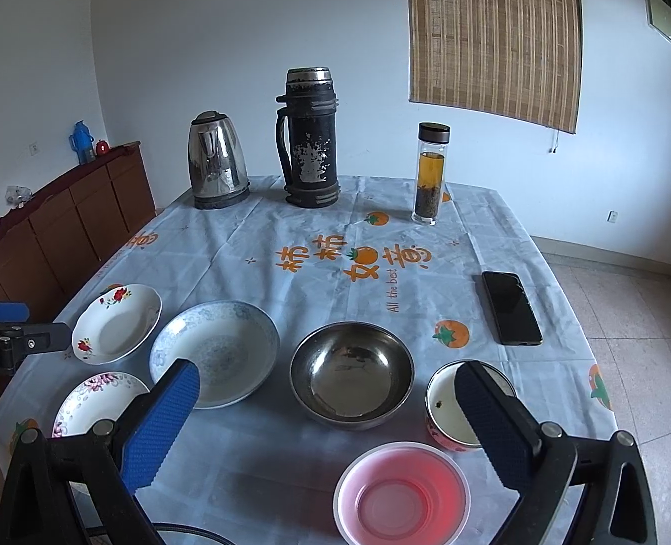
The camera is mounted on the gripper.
Operator: Verify: the surface at x=90, y=326 has smaller depth from the camera than the surface at x=114, y=262.
1. Yes
2. No
Robot: 1
Operator: Ranking the surface at x=355, y=77 and the surface at x=180, y=114 by distance from the camera, which comes out farther?
1. the surface at x=355, y=77
2. the surface at x=180, y=114
Robot: 2
Operator: What's the distance to the surface at x=288, y=525 from the camera position?
1. 0.13 m
2. 0.36 m
3. 0.22 m
Robot: 3
Operator: I'm trying to figure out how much farther back the surface at x=157, y=97 is than the surface at x=439, y=30. Any idea?
1. 0.48 m
2. 0.68 m
Robot: 1
Operator: How far apart are the surface at x=114, y=262 and the surface at x=288, y=525 in real space, point to point?
1. 0.40 m
2. 1.56 m
3. 1.00 m
4. 0.63 m
Robot: 4
